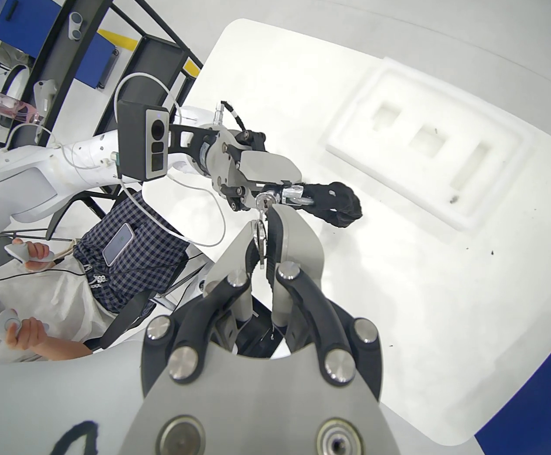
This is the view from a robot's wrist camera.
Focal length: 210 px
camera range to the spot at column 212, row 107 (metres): 0.561
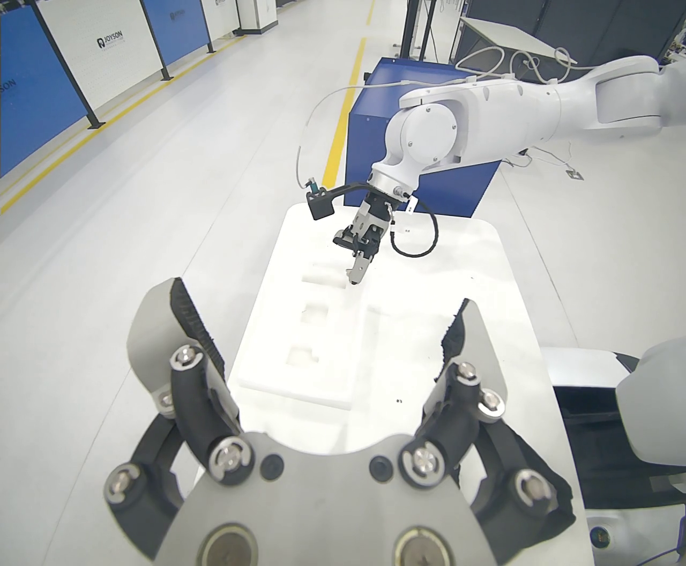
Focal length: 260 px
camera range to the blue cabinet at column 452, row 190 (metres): 0.724
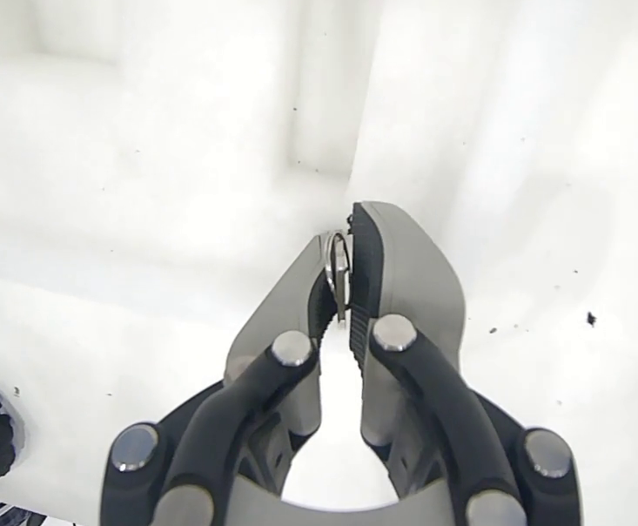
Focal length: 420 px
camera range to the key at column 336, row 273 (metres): 0.112
